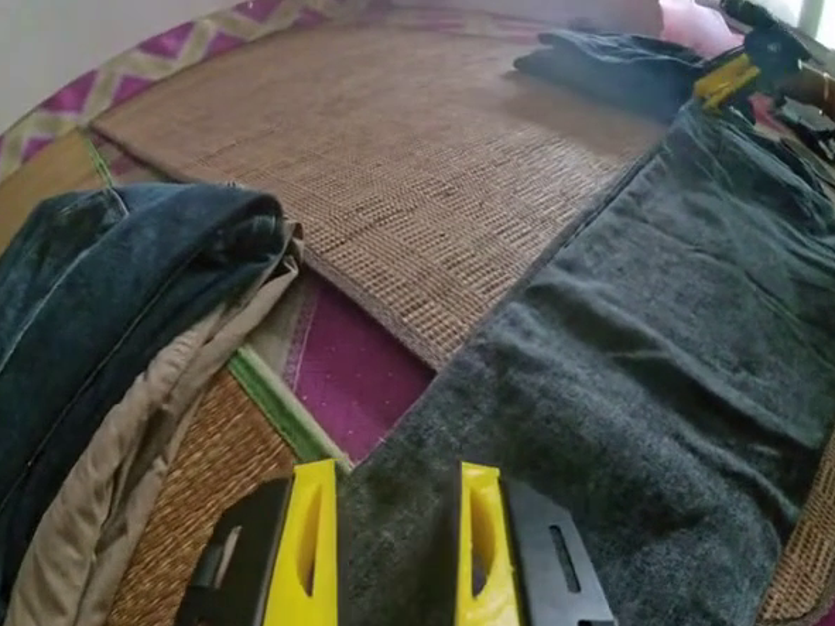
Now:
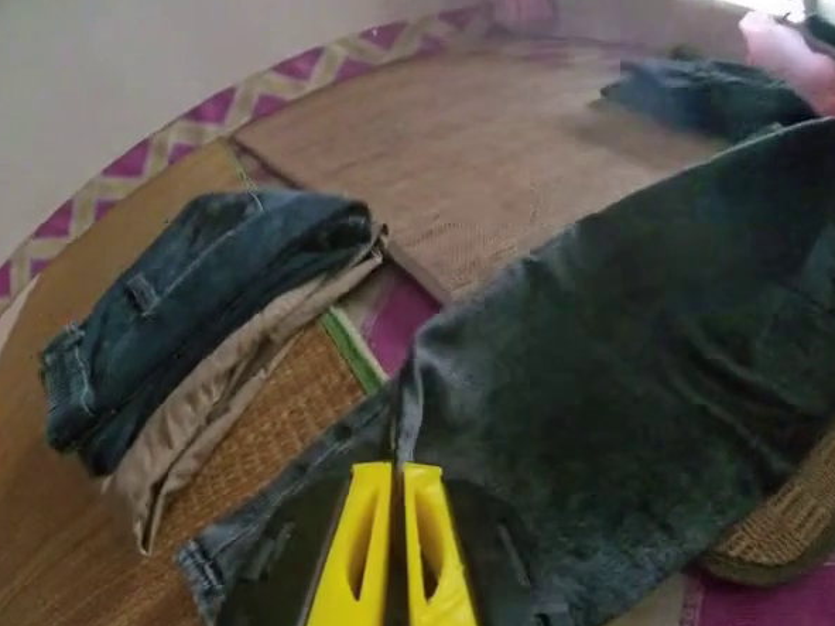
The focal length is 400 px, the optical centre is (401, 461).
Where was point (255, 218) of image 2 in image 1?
[118, 228]
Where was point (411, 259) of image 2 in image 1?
[338, 269]
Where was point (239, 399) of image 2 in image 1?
[135, 508]
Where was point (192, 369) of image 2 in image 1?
[61, 483]
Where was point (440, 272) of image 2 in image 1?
[380, 287]
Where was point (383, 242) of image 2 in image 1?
[298, 247]
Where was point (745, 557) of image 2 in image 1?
[777, 615]
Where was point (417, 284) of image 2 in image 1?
[352, 305]
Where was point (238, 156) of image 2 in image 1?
[96, 145]
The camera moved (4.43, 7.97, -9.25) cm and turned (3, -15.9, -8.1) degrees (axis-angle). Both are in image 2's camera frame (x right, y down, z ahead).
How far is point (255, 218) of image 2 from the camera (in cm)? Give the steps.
Same point in image 1: (118, 228)
Lens distortion: too large to triangulate
Estimated depth ≈ 36.0 cm
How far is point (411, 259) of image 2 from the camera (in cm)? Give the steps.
Same point in image 1: (338, 269)
Lens distortion: too large to triangulate
Estimated depth ≈ 40.6 cm
